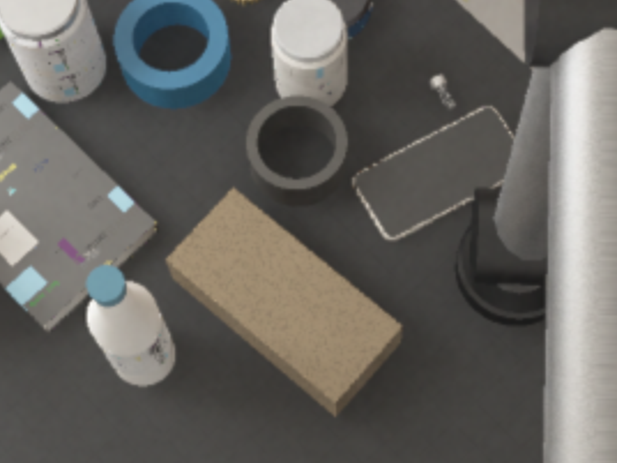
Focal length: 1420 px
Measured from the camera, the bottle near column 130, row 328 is 118 cm away.
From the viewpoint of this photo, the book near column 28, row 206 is 136 cm away.
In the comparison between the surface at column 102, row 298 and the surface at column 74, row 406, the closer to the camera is the surface at column 102, row 298.
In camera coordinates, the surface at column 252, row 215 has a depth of 132 cm.
